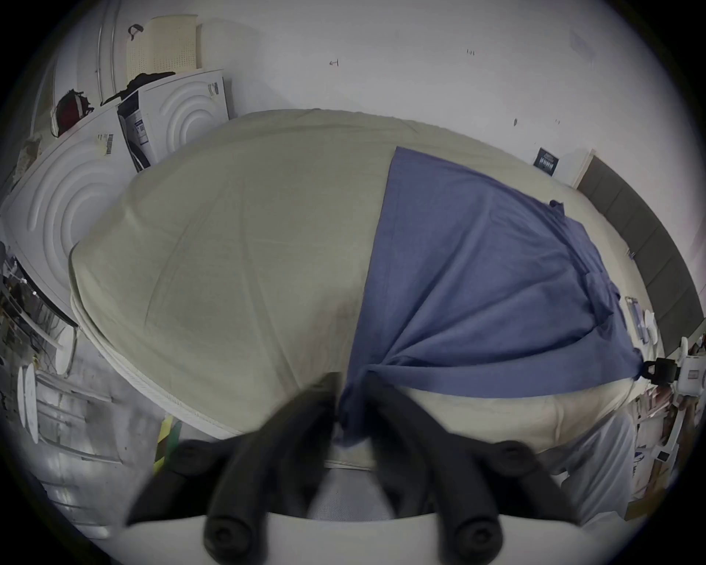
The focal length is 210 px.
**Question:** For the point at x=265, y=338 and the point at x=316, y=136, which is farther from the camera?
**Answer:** point at x=316, y=136

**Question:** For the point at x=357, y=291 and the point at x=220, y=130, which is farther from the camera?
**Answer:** point at x=220, y=130

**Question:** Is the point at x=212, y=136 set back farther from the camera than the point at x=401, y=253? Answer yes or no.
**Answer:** yes

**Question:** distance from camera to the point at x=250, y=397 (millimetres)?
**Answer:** 137

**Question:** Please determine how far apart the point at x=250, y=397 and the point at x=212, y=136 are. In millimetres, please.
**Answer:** 859

